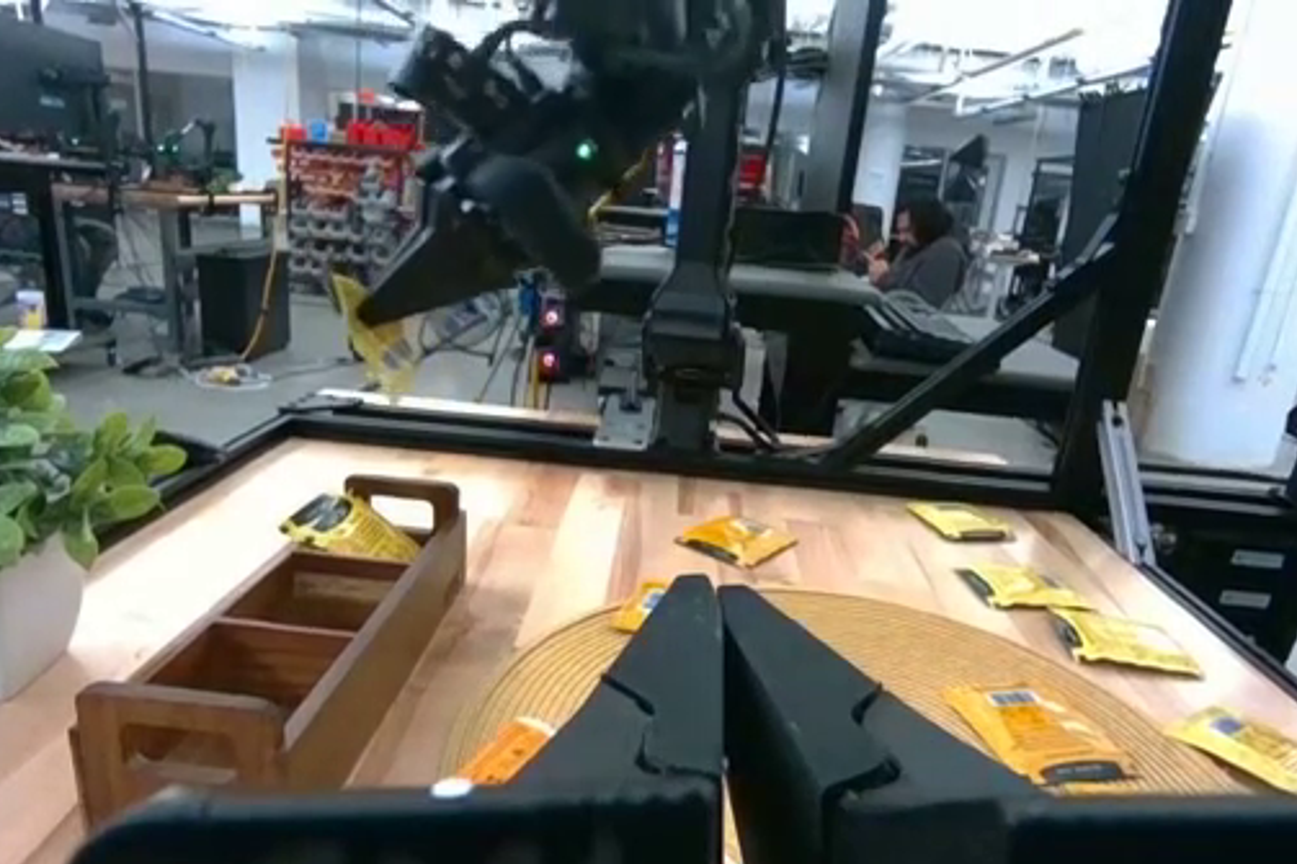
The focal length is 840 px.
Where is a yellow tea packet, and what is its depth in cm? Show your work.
Pixel: (1110, 640)
Endpoints: (1060, 632), (1183, 649)
Apparent size = √((1183 − 1060)² + (649 − 632)²) = 124 px
Physical size ≈ 7.8 cm
Depth = focal length × physical size ÷ apparent size = 840 × 7.8 ÷ 124 = 52.8 cm
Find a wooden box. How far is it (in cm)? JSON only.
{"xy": [248, 710], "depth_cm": 29.8}
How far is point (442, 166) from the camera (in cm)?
39.9
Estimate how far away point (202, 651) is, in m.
0.377
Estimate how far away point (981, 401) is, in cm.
86.3
